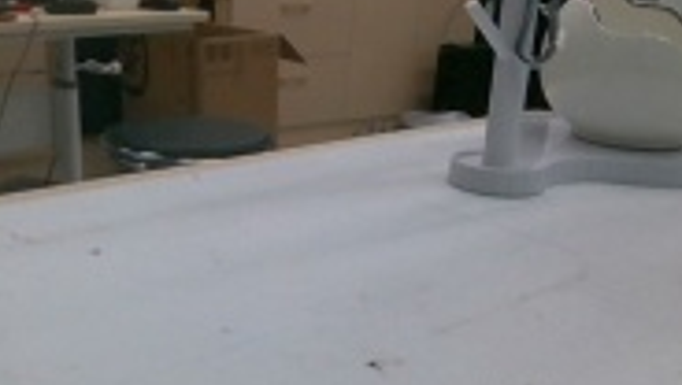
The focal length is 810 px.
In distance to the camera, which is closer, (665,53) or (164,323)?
(164,323)

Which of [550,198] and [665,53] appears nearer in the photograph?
[550,198]

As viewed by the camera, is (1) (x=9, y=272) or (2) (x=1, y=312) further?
(1) (x=9, y=272)

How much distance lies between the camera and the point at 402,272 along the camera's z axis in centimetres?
37.0

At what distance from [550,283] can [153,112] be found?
2.11m

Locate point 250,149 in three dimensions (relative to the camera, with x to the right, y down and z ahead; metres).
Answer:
(-0.164, -0.073, 1.429)

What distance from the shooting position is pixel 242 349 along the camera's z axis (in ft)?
0.93

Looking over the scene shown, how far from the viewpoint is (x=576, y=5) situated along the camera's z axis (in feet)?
1.92

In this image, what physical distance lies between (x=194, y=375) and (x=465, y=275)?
15.3cm

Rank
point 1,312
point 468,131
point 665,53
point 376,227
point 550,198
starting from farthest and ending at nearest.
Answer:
point 468,131 → point 665,53 → point 550,198 → point 376,227 → point 1,312

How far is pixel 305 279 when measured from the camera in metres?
0.35

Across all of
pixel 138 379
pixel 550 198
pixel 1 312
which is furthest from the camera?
pixel 550 198

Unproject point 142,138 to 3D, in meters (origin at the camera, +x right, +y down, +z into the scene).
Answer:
(-0.359, -0.095, 1.433)

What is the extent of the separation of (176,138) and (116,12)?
401 mm

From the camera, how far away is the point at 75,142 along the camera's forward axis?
2.06 metres

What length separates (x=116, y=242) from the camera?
37.8 centimetres

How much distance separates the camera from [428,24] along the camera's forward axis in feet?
11.40

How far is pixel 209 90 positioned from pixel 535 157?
1800 millimetres

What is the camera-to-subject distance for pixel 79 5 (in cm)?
161.4

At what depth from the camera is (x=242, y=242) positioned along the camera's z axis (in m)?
0.39

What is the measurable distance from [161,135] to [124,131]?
76 millimetres

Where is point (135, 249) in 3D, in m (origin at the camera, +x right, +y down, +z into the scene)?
(-0.098, 0.027, 0.373)

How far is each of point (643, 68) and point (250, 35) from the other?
1.89 meters
